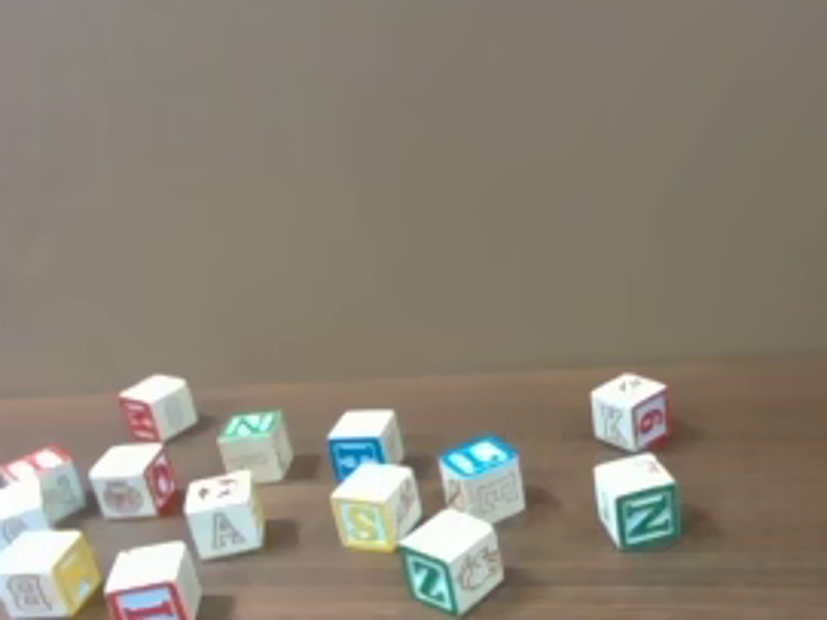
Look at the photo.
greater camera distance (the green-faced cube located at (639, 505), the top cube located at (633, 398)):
the top cube
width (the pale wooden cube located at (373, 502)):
4.1cm
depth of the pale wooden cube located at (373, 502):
46.2cm
